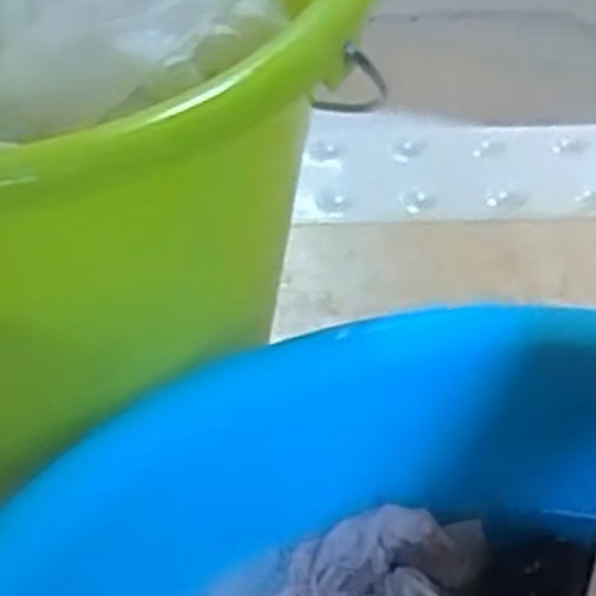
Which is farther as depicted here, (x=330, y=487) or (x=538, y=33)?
(x=538, y=33)

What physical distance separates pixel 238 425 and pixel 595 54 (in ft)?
2.543

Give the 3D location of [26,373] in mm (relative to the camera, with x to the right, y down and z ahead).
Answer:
(-101, 28, 378)

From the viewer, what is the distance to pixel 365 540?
45.4cm

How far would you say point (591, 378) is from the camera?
0.450 m

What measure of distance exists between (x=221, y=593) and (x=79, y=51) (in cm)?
23.0

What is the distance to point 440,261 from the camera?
2.357ft

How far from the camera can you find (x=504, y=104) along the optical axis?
42.29 inches

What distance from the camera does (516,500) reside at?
47.6 cm

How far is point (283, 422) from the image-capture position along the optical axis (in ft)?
1.365

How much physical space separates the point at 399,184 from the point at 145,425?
1.347ft

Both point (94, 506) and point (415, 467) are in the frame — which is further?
point (415, 467)

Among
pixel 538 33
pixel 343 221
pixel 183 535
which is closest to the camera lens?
pixel 183 535

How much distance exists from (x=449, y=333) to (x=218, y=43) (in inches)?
5.92

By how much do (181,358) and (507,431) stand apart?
5.91 inches

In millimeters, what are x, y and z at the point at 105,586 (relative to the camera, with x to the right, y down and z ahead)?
(-76, 113, 401)

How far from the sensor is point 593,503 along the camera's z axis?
0.480 m

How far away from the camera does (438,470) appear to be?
461 millimetres

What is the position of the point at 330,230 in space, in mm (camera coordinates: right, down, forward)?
(22, -46, 715)

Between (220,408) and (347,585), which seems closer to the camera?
(220,408)

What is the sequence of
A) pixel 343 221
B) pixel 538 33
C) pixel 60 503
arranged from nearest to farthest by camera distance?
pixel 60 503
pixel 343 221
pixel 538 33

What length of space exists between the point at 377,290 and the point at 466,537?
0.255 meters

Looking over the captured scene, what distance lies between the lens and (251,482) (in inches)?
16.63
